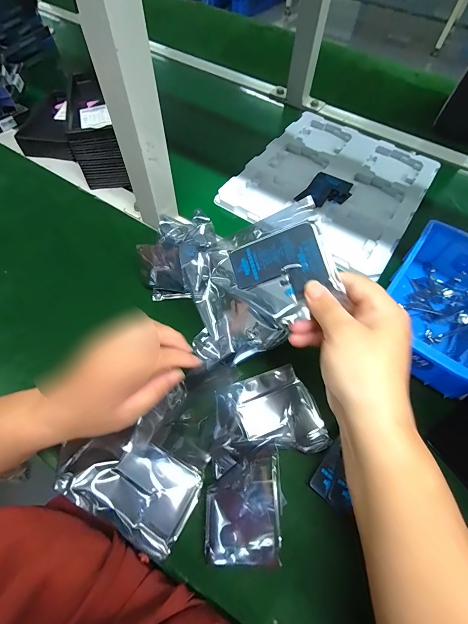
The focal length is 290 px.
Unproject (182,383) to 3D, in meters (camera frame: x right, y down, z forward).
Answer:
(-0.056, 0.078, 0.320)

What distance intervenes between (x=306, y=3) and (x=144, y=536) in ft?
2.690

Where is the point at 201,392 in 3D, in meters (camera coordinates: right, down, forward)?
(-0.036, 0.088, 0.319)

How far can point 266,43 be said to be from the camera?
800mm

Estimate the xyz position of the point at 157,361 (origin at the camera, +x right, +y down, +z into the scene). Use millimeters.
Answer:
(-62, 40, 238)

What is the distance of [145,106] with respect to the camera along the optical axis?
0.999 feet

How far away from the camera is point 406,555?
0.169 m

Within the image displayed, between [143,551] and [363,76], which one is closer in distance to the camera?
[143,551]

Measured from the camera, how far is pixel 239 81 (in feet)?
2.245

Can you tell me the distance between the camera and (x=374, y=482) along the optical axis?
17.9 cm

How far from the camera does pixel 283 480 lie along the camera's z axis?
289 millimetres

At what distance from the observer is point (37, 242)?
42.3cm

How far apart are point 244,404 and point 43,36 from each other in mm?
1007

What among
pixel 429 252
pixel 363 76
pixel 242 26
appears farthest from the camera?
pixel 242 26

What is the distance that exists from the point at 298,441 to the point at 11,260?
43.9 centimetres

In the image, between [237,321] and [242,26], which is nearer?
[237,321]

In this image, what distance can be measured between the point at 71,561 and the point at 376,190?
0.605 meters

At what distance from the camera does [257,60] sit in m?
0.809

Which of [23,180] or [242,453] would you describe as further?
[23,180]

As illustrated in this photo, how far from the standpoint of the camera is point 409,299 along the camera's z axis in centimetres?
38.7

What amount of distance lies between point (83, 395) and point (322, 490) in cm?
22.6

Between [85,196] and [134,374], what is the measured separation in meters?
0.380

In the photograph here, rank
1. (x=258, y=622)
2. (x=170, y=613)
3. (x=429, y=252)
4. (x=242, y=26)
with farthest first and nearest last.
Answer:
(x=242, y=26)
(x=429, y=252)
(x=258, y=622)
(x=170, y=613)
